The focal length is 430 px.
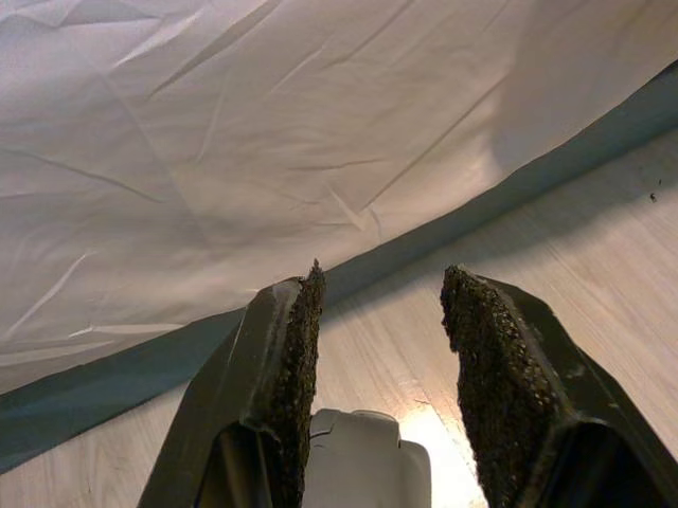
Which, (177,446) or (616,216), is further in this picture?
(616,216)

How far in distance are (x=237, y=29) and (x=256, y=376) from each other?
17.1cm

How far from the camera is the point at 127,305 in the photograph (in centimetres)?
28.2

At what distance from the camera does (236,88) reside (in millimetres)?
205

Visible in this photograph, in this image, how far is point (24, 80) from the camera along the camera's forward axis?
16.6cm

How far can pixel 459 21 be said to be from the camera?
23.3cm

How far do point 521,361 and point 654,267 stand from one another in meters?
0.608

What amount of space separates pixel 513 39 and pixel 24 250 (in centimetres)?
29.9

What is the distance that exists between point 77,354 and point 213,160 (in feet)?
0.594

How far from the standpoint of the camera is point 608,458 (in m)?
0.058

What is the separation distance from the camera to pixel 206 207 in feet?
0.828

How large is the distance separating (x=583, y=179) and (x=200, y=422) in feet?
2.182

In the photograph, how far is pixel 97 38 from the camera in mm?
168

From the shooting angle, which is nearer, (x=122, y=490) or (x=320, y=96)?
(x=320, y=96)

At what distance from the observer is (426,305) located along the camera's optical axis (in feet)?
1.772

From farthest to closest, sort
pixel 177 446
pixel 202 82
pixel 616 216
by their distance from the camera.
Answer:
pixel 616 216 → pixel 202 82 → pixel 177 446

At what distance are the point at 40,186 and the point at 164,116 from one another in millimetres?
66

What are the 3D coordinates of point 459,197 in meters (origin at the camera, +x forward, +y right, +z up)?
(0.355, 0.099, 0.043)

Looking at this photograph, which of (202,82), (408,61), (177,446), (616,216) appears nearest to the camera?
(177,446)

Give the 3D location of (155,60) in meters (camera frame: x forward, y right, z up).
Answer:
(0.181, -0.078, 0.080)

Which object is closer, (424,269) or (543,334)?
(543,334)

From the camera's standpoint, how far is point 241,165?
24.0cm

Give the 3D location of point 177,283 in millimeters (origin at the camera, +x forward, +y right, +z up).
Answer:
(288, -108, -22)
